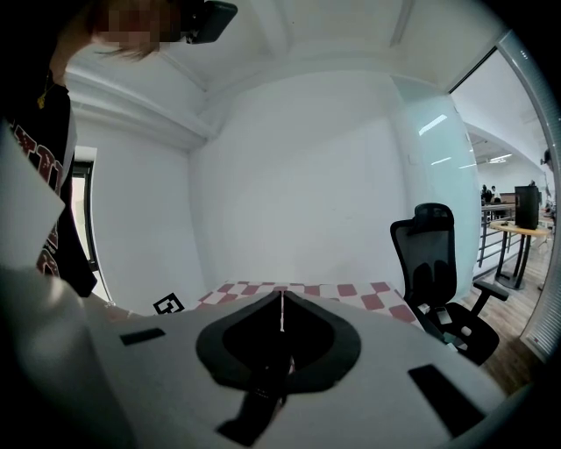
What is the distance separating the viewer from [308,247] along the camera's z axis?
1.120 m

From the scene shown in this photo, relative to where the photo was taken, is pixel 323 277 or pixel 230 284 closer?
pixel 230 284

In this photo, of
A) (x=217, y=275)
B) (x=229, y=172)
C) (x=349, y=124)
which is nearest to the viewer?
(x=349, y=124)

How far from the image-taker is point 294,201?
1.112 meters

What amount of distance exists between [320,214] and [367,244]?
1.543 feet

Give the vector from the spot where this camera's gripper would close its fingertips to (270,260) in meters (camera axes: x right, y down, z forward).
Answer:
(-0.100, 0.293, 1.135)

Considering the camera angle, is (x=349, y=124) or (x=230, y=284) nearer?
(x=230, y=284)

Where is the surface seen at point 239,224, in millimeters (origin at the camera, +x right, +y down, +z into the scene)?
(-422, 10, 1297)

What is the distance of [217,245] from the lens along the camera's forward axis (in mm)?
1418

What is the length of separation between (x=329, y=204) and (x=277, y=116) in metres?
0.976

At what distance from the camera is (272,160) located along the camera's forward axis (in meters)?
1.129

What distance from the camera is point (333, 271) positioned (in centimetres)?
107.8

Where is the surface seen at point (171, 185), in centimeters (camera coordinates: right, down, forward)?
(-128.0, -44.8, 124.5)

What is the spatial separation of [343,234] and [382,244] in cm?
35.6

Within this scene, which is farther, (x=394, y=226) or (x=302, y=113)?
(x=302, y=113)

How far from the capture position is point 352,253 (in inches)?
40.05

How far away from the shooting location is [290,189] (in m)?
1.111

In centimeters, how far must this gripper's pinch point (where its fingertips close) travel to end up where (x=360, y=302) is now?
45.0

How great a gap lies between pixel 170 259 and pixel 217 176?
105.8 centimetres

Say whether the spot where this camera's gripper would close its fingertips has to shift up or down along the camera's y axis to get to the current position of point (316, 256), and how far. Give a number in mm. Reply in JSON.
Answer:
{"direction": "down", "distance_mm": 229}

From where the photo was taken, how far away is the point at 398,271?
913 mm

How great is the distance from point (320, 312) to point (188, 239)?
1.813 m

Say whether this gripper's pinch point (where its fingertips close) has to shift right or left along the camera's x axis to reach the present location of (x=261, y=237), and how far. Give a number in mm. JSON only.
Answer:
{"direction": "left", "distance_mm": 182}

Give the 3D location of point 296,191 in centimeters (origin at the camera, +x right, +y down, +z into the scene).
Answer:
(12.8, -27.4, 109.8)

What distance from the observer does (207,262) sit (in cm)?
150.9

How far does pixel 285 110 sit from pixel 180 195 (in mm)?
1507

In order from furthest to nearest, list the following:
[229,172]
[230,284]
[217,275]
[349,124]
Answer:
1. [217,275]
2. [229,172]
3. [349,124]
4. [230,284]
